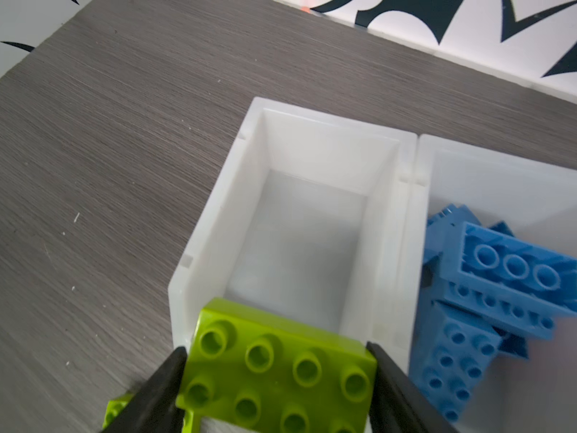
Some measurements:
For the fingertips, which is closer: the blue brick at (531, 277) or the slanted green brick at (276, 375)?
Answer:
Between the blue brick at (531, 277) and the slanted green brick at (276, 375), my fingertips are closest to the slanted green brick.
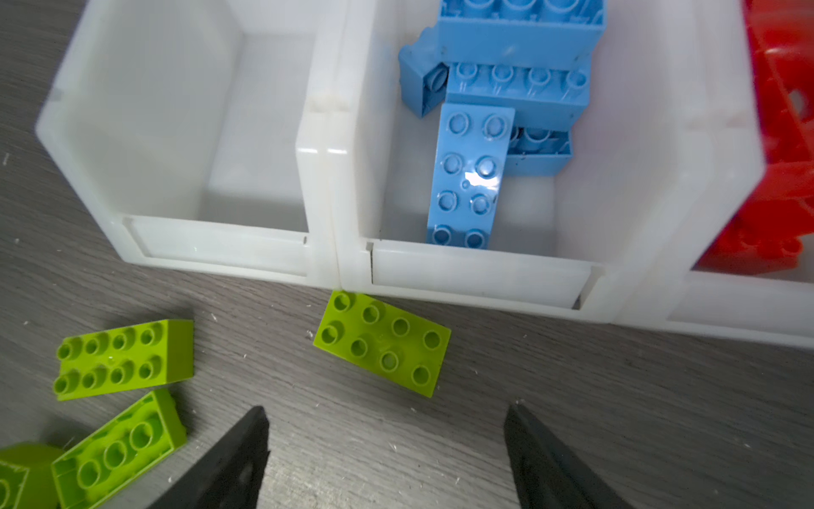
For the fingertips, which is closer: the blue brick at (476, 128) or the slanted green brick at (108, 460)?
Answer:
Between the blue brick at (476, 128) and the slanted green brick at (108, 460), my fingertips are closest to the blue brick.
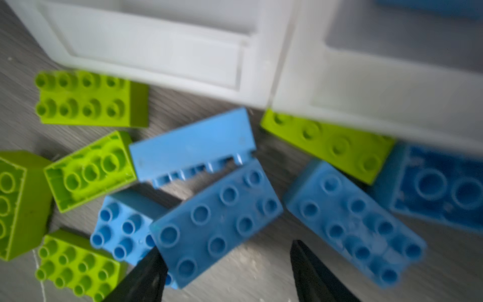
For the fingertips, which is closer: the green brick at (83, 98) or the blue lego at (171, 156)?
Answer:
Between the green brick at (83, 98) and the blue lego at (171, 156), my fingertips are closest to the blue lego.
